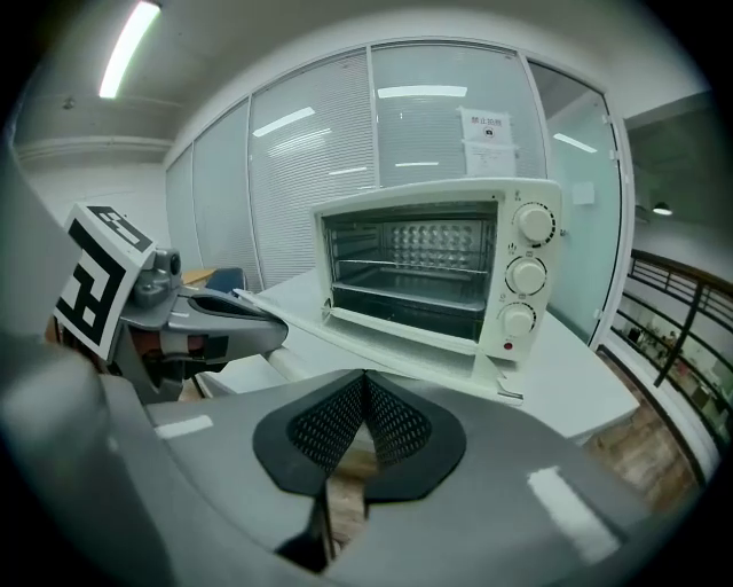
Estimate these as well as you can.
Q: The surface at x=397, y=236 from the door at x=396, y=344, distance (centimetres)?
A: 32.6 centimetres or so.
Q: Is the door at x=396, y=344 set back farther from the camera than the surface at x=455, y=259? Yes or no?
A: No.
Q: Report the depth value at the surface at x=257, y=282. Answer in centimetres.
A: It's about 142.3 centimetres away.
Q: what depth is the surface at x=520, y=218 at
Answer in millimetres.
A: It's 150 millimetres away.
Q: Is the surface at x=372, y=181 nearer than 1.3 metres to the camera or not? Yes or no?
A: Yes.
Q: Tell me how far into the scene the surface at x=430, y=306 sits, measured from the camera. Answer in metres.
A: 0.285 metres or so.
